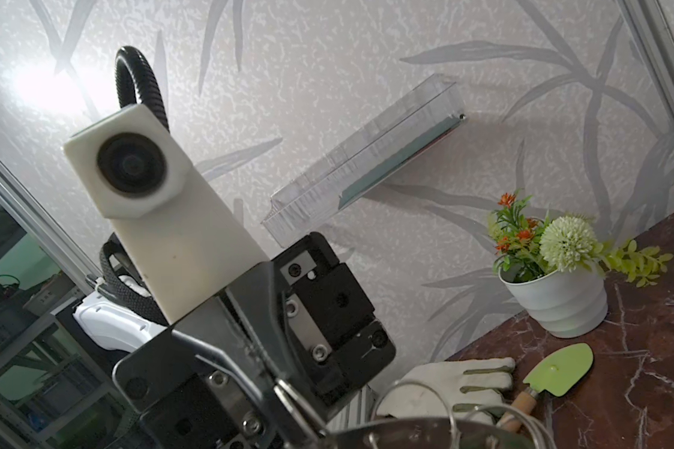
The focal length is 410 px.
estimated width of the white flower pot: 11.0 centimeters
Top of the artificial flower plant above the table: 18.3 centimeters
